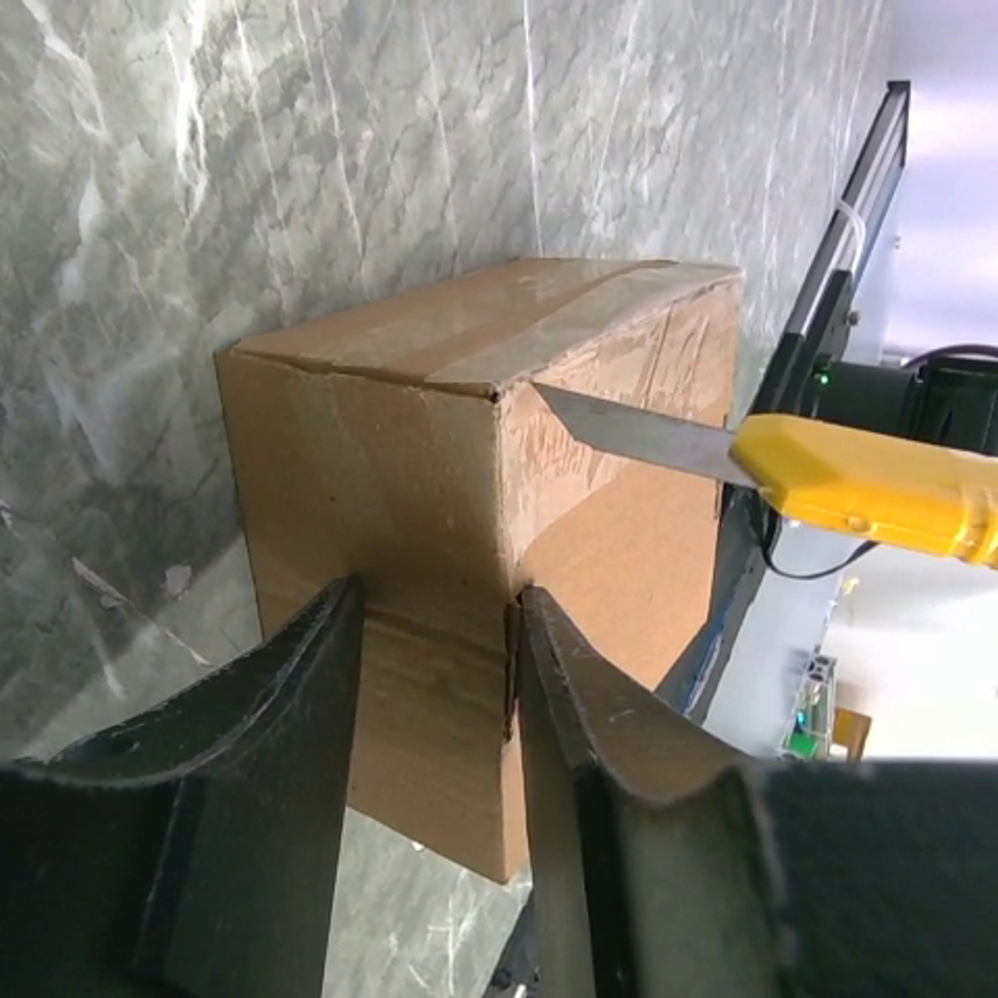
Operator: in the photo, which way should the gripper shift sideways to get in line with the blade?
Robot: right
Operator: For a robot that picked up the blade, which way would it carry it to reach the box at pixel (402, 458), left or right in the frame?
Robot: left
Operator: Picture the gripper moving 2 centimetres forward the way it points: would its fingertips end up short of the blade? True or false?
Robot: false
